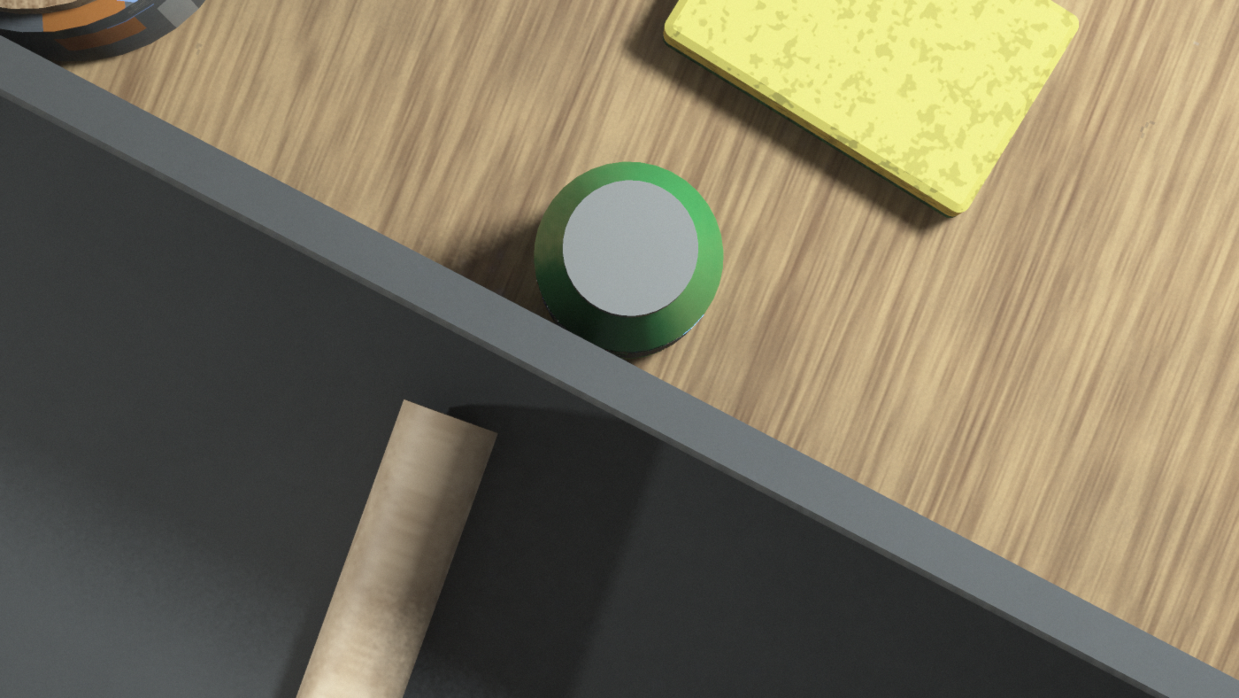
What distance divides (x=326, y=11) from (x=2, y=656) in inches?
7.20

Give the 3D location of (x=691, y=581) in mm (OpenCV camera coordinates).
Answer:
(18, 59, 978)

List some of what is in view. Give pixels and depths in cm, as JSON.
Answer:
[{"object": "sponge", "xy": [888, 77], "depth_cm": 95.7}]

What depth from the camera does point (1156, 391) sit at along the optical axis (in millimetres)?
983

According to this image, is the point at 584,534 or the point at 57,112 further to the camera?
the point at 584,534

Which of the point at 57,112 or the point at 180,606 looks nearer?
the point at 57,112

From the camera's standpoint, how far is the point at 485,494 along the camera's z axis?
0.98 metres

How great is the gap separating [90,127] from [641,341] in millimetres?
145

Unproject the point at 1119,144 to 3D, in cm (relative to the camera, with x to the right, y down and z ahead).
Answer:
(12.8, -5.2, 98.4)

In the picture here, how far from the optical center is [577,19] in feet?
3.23

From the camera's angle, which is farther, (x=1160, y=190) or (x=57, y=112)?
(x=1160, y=190)

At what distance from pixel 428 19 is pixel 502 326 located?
0.19 m

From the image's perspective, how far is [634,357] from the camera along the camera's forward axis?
962 millimetres

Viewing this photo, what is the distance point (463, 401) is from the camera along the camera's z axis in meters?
0.98

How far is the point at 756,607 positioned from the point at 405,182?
14.0 centimetres

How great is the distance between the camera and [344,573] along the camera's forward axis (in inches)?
37.75

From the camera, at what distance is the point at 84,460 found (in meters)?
0.98

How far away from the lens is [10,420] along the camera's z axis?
0.98m
